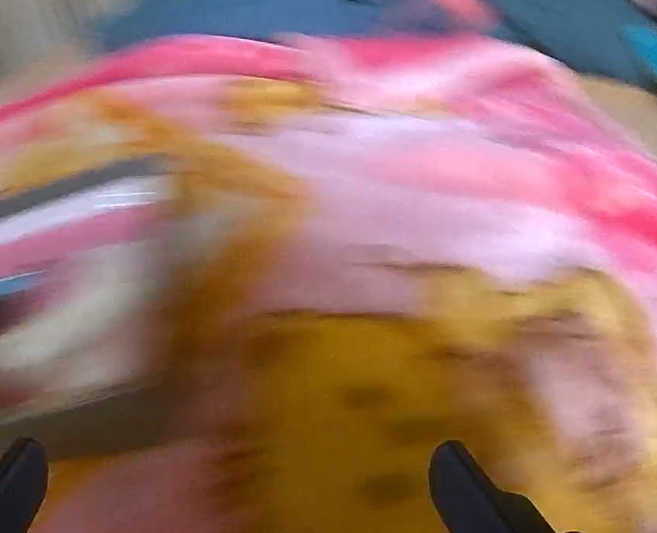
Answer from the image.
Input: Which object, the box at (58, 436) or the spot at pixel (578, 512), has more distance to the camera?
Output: the box at (58, 436)
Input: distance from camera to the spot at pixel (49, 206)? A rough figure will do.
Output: approximately 325mm
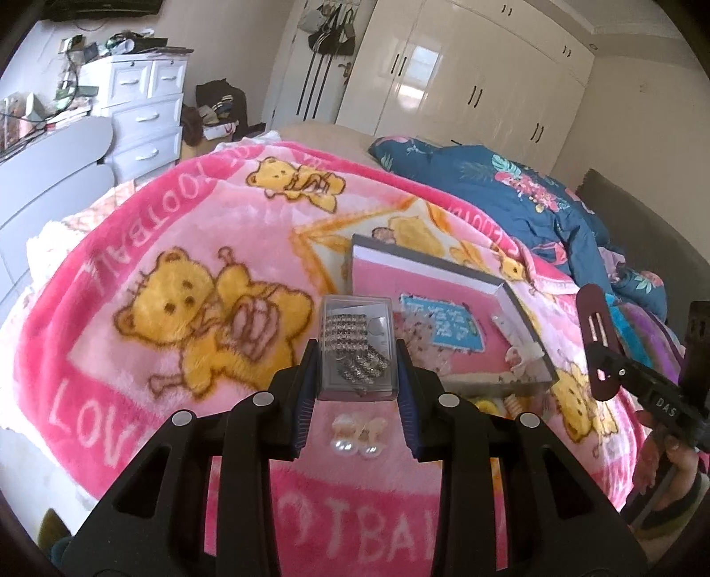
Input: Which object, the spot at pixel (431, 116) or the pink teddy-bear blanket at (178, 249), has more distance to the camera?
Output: the spot at pixel (431, 116)
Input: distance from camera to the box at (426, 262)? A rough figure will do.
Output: approximately 433mm
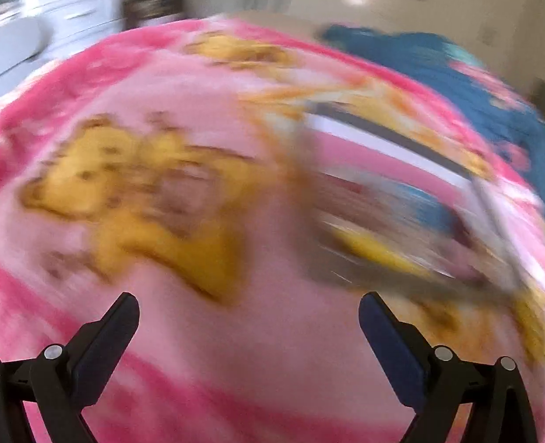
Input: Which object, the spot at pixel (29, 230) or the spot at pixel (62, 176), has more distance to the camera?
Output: the spot at pixel (62, 176)
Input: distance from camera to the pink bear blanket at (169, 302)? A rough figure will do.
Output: approximately 147mm
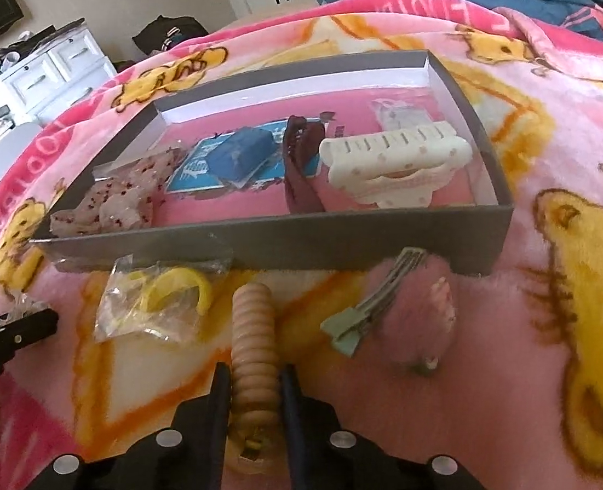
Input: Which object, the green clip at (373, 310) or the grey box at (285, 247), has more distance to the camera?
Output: the grey box
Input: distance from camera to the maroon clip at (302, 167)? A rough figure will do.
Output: approximately 200mm
